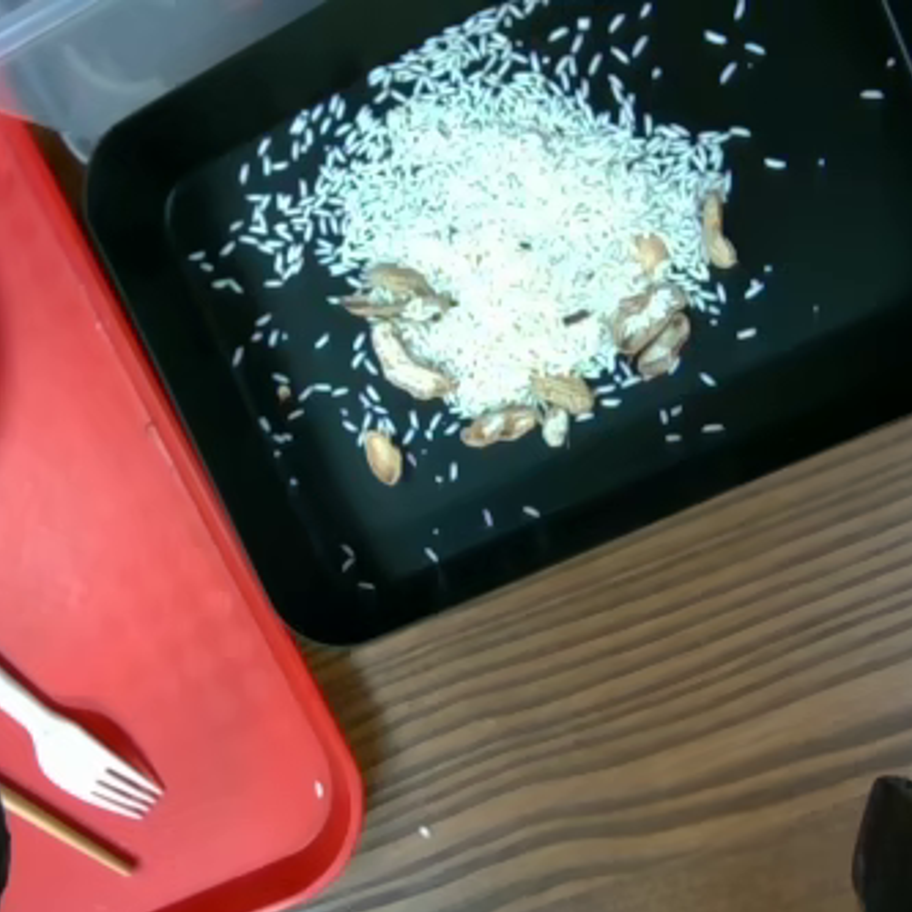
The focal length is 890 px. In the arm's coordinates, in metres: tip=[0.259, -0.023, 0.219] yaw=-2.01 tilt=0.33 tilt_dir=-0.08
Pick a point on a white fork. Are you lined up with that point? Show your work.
White fork: pixel (89, 770)
Going straight down, the gripper lands at: (507, 512)
Offset right in the picture ~ -0.164 m
Offset up in the picture ~ -0.109 m
Picture right, in the arm's axes = (cos(yaw), sin(yaw)) = (cos(-2.01), sin(-2.01)) = (-0.425, -0.905)
Picture up, in the arm's axes = (-sin(yaw), cos(yaw)) = (0.905, -0.425)
Move = offset right * picture right + offset up * picture up = -0.164 * (-0.425, -0.905) + (-0.109) * (0.905, -0.425) = (-0.029, 0.195) m
New position = tip + move = (0.259, -0.023) + (-0.029, 0.195) = (0.230, 0.172) m
Distance to move = sqrt((-0.029)**2 + 0.195**2) = 0.197 m
Lined up (within 0.02 m)? 0.197 >= 0.02, so no
